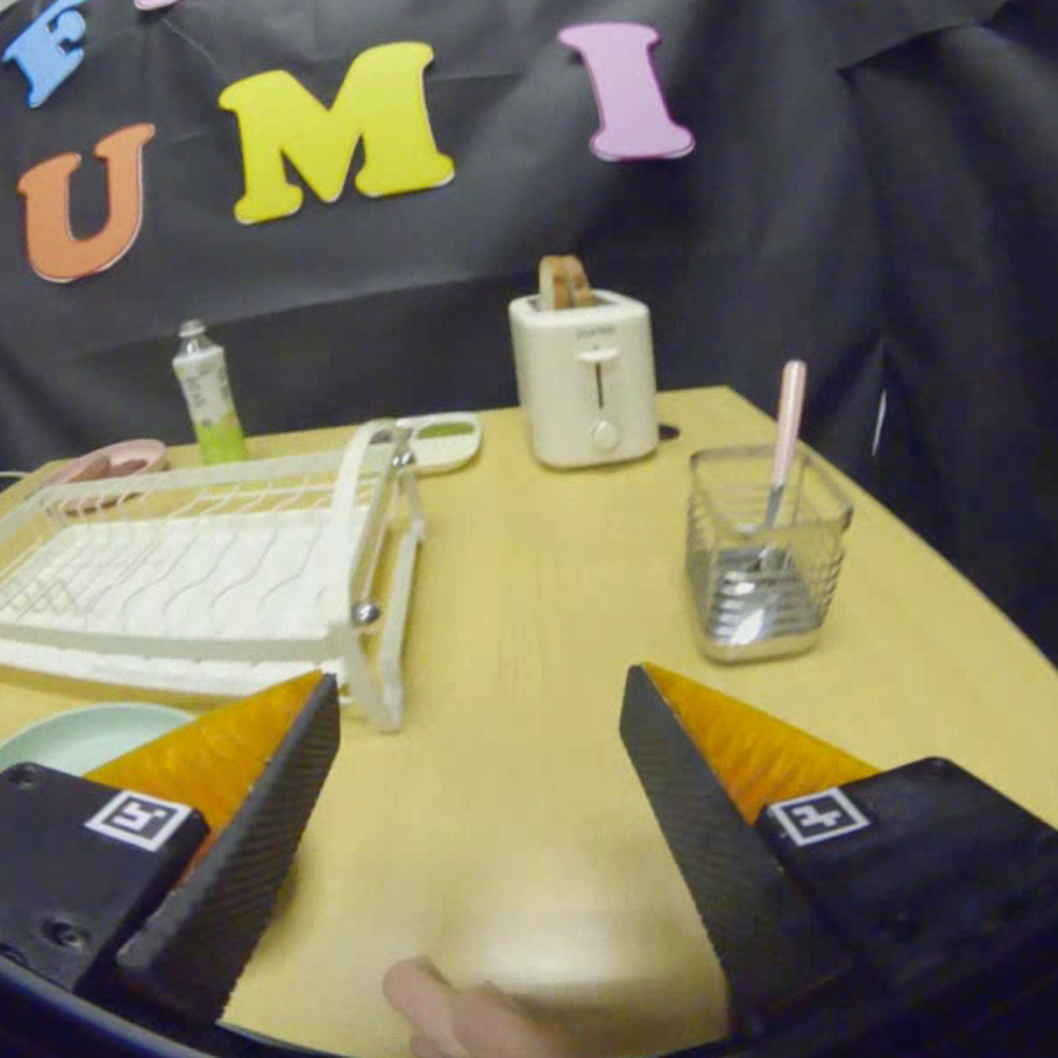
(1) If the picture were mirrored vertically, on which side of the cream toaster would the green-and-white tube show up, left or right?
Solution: left
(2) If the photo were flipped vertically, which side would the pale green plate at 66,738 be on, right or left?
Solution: left
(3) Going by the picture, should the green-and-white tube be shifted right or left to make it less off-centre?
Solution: right
